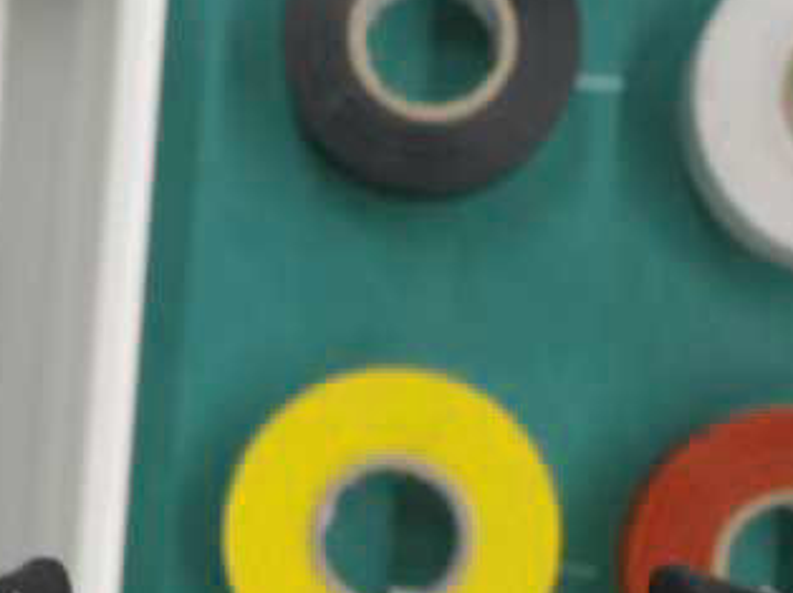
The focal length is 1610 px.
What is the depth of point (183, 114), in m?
0.378
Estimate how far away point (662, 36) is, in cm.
37.9
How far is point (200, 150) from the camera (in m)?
0.378
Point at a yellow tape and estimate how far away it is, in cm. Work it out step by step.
Location: (407, 420)
Endpoints: (223, 537), (559, 537)
Size in the image = 559 - 223 = 336 px
Real size ≈ 7.5 cm
Distance = focal length · real size / size in the image = 1610 · 7.5 / 336 = 35.9 cm
